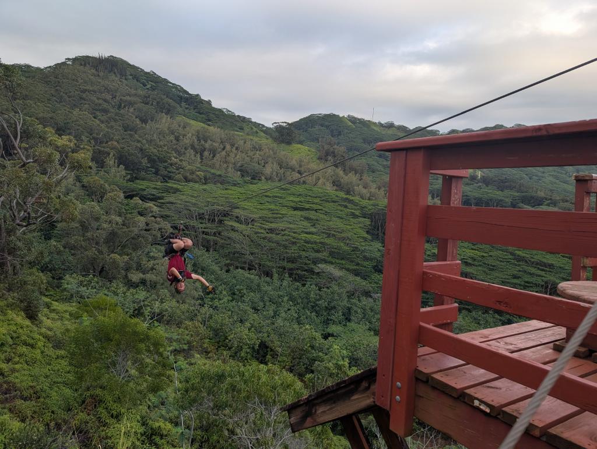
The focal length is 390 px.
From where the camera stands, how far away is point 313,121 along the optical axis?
129 feet

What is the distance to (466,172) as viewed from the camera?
1885 mm

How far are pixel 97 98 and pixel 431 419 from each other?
2727cm

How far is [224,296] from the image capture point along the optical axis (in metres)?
11.7

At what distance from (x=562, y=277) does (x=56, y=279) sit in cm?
1561

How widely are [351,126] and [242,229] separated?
24534 mm

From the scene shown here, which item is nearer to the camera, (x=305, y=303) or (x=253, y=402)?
(x=253, y=402)

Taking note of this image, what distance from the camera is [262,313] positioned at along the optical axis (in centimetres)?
1109

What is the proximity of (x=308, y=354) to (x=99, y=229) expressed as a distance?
7469 mm

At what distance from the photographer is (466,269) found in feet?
45.2

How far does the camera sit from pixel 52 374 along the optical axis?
6.76 m

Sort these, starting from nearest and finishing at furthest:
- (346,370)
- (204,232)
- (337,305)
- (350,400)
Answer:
1. (350,400)
2. (346,370)
3. (337,305)
4. (204,232)

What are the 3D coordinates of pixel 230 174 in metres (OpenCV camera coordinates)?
(-3.48, -2.54, 20.11)

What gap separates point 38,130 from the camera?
1098 cm

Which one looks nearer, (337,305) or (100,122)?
(337,305)

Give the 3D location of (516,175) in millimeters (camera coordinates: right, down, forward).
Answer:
(12203, -2744, 22000)

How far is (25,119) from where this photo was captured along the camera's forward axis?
11.3m

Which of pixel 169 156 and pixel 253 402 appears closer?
pixel 253 402

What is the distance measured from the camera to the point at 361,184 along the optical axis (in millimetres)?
22953

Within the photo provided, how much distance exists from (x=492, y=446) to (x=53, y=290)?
1192cm

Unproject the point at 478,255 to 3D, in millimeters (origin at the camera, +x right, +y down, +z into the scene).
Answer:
(6736, 1157, 14703)

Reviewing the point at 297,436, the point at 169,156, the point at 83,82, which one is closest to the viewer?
the point at 297,436

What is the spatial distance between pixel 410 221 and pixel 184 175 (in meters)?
18.5
